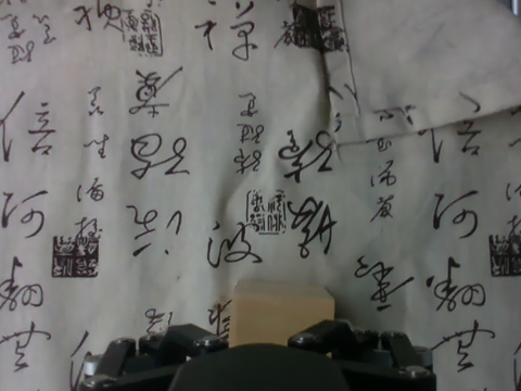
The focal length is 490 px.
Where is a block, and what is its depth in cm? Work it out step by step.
Position in the image: (277, 307)
Edges: (232, 313), (333, 313)
Size in pixels = 333 - 232 = 101 px
Actual size ~ 5.8 cm
Distance from the camera = focal length * actual size / size in pixels = 490 * 5.8 / 101 = 28.1 cm
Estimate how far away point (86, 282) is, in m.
0.338
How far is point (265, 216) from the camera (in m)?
0.339
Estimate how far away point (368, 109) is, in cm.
34.3
